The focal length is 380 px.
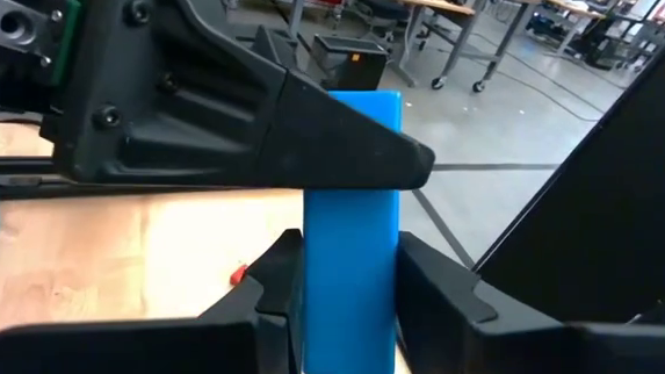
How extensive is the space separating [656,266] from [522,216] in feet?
1.62

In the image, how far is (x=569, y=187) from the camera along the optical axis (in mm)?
1332

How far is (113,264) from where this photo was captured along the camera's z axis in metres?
0.47

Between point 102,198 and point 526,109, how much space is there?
13.531 ft

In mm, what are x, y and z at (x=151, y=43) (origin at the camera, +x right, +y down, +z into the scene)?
(-43, -34, 86)

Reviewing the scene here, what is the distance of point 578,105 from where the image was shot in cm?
422.1

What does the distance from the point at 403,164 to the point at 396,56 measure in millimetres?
3958

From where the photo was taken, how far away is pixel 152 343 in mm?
34

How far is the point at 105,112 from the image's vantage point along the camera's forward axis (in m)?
0.08

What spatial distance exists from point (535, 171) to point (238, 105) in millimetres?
3197

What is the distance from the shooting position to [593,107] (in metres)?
4.26

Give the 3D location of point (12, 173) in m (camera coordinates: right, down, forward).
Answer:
(-0.461, -0.019, 0.518)

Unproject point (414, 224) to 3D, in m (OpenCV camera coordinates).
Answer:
(0.438, 0.201, 2.016)

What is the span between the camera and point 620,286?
113.8cm

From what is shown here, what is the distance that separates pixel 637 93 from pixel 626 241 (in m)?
0.45

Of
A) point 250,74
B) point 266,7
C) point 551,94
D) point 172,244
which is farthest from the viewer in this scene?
point 551,94

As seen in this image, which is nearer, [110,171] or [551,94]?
[110,171]

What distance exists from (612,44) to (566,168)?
4.92 m

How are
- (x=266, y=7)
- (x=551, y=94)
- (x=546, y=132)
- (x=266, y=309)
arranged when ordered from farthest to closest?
(x=551, y=94) > (x=266, y=7) > (x=546, y=132) > (x=266, y=309)

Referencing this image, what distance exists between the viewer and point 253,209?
1.994ft

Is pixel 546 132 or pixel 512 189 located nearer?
pixel 512 189

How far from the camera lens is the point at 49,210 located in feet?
1.64

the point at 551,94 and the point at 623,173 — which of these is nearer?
the point at 623,173
